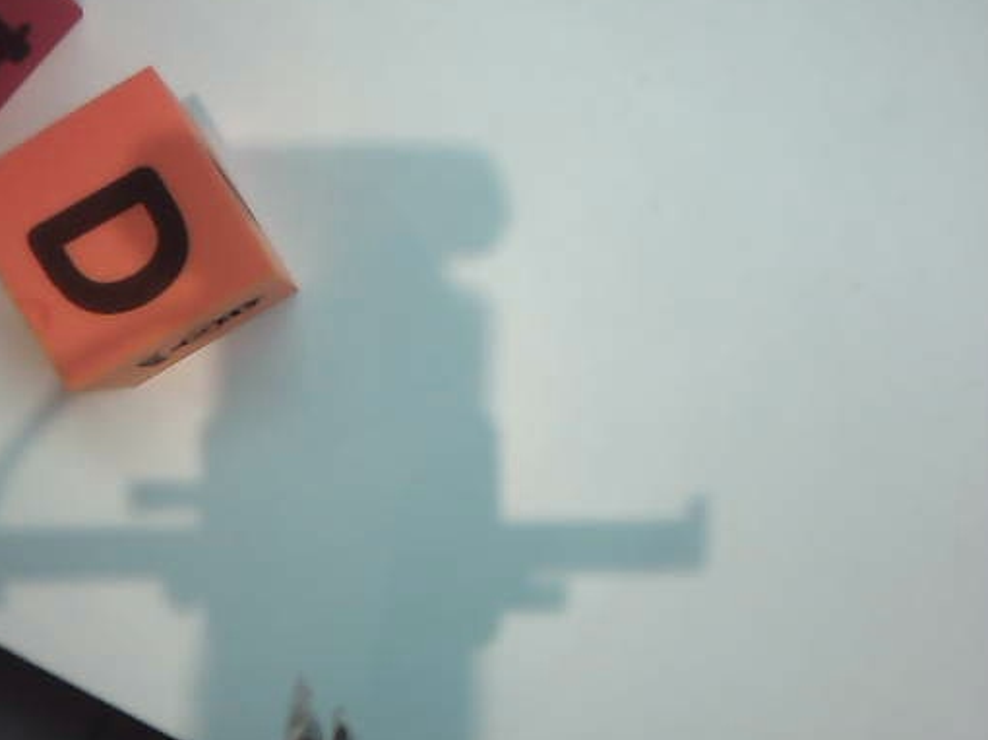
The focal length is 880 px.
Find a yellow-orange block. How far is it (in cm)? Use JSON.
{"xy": [126, 246], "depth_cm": 18.6}
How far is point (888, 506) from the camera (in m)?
0.247
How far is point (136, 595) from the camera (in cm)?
24.0
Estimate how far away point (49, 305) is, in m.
0.186
